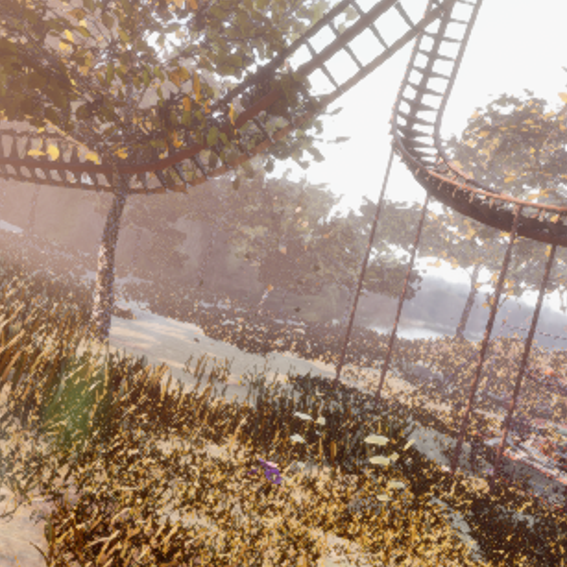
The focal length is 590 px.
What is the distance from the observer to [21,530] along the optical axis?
230 inches

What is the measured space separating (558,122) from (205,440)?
47.0 m

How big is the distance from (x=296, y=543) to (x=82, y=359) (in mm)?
7208

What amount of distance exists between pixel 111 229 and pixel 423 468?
561 inches

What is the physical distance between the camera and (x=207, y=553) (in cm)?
753

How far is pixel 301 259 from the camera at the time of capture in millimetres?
66322

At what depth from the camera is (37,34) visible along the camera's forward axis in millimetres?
18041

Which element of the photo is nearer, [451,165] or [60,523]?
[60,523]

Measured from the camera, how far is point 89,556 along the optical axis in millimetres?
5537

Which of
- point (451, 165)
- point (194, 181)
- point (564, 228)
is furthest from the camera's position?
point (451, 165)

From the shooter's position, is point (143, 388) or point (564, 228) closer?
point (143, 388)

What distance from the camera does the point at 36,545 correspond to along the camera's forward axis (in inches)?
213

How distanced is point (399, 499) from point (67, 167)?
18047mm

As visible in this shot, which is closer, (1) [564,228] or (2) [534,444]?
(1) [564,228]

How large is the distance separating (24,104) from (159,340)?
1576 cm

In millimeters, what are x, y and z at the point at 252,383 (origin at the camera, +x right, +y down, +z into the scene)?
(-1471, 4244, 25045)

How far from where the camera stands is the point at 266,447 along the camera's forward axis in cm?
1605

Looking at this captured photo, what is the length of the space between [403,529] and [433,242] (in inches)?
2796

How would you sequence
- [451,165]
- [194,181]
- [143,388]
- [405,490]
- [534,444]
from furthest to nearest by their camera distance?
[534,444] > [451,165] > [194,181] > [143,388] > [405,490]

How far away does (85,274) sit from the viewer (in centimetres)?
6287

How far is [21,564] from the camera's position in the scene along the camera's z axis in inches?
206

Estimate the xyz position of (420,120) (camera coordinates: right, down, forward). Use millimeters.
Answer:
(6330, -7800, 29758)

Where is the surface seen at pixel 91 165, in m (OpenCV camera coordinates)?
(-7.86, -4.78, 23.12)
